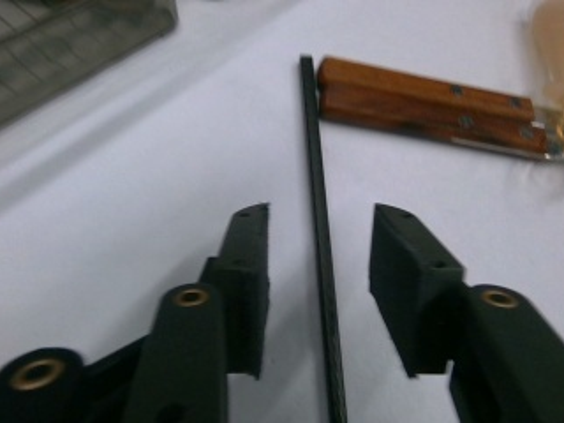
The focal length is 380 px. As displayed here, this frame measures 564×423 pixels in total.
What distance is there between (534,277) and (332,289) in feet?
0.259

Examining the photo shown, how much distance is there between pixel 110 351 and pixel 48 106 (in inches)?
4.13

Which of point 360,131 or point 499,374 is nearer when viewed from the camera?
point 499,374

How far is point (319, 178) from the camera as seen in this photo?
15.0cm

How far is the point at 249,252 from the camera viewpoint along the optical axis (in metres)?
0.080

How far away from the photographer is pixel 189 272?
131 millimetres

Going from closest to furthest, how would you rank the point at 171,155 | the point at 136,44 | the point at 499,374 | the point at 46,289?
the point at 499,374
the point at 46,289
the point at 171,155
the point at 136,44

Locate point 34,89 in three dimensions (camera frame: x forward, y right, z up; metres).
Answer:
(0.150, -0.097, 0.048)

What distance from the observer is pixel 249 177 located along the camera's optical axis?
15.1cm

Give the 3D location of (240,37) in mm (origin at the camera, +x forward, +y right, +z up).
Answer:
(188, -20, 86)

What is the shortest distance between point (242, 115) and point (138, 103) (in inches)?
1.75

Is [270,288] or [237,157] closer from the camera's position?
[270,288]

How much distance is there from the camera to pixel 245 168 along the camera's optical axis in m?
0.153

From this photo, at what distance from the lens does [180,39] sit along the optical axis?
7.24 inches

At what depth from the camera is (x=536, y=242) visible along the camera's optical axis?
149 millimetres

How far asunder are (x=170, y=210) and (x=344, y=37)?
12.7cm

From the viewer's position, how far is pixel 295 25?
0.196 meters

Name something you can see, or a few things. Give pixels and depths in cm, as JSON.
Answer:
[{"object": "black chopstick", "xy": [318, 203], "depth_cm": 14.5}, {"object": "bin", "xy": [20, 60], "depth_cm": 13.8}, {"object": "wooden-handled knife", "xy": [425, 106], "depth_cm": 16.4}, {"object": "translucent spoon", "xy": [563, 53], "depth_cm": 18.4}]
